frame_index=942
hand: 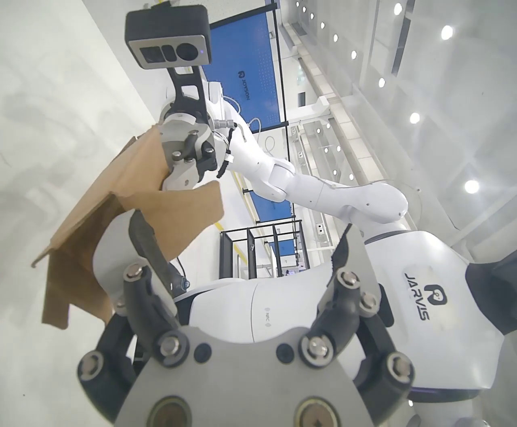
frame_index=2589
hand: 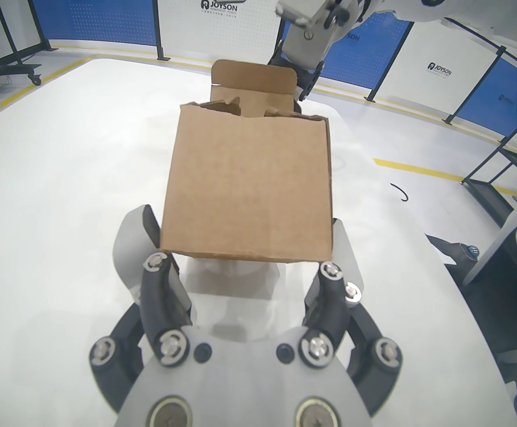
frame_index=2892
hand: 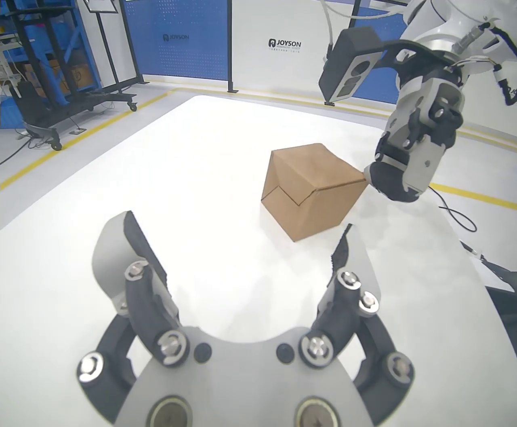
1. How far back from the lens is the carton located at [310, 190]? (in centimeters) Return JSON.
{"estimate_cm": 19.2}
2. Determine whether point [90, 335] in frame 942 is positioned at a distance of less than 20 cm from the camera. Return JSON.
{"estimate": false}
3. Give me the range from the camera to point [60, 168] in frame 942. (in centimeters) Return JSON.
{"estimate_cm": 26.4}
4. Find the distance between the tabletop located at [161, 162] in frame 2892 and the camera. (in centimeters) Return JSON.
{"estimate_cm": 33.3}
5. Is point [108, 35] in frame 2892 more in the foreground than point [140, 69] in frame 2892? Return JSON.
{"estimate": true}
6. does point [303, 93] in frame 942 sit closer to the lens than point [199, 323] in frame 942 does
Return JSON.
{"estimate": false}
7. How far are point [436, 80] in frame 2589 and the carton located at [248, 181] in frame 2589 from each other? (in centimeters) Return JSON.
{"estimate_cm": 409.8}
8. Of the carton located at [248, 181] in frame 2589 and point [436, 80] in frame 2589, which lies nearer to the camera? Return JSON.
{"estimate": "carton located at [248, 181] in frame 2589"}
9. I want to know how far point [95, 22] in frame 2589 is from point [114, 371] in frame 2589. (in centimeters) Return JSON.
{"estimate_cm": 357.1}
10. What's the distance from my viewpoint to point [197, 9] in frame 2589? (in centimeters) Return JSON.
{"estimate_cm": 200.9}
